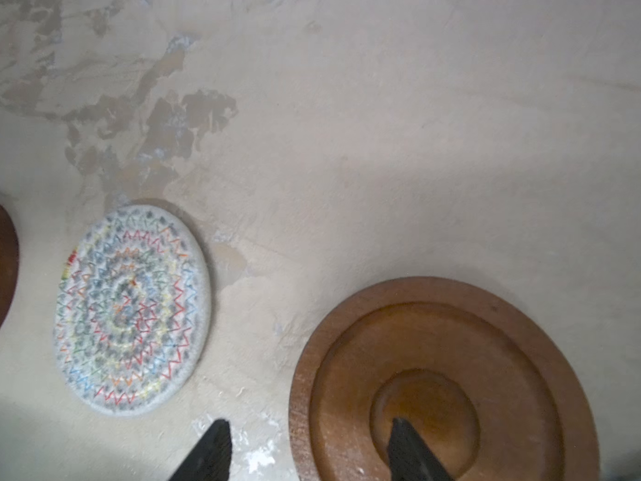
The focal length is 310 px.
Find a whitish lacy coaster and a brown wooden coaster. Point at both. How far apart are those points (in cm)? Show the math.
Whitish lacy coaster: pixel (135, 287), depth: about 17.0 cm
Brown wooden coaster: pixel (424, 351), depth: about 12.4 cm
Offset across the image: about 14.2 cm
Depth offset = 17.0 - 12.4 = 4.6 cm
Straight-line distance = sqrt(offset across the image^2 + depth offset^2) = sqrt(14.2^2 + 4.6^2) = 14.9 cm
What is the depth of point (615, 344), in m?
0.114
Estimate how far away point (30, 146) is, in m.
0.219
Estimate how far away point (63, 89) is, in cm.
21.7
